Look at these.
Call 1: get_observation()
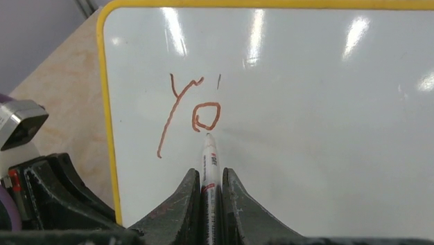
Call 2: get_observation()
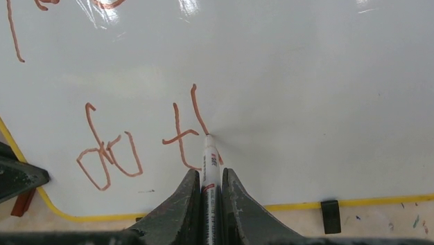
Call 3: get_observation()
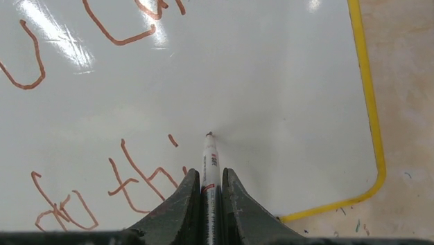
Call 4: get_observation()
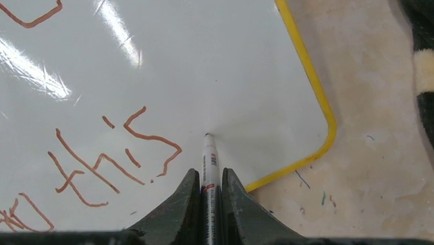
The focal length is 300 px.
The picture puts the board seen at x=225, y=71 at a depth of 20 centimeters.
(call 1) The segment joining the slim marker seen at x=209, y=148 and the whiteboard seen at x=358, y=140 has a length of 11 centimeters.
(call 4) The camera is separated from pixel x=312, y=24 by 32 centimeters.
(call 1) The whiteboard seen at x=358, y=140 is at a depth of 21 centimeters.
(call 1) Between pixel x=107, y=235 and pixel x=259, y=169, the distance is 21 centimeters.
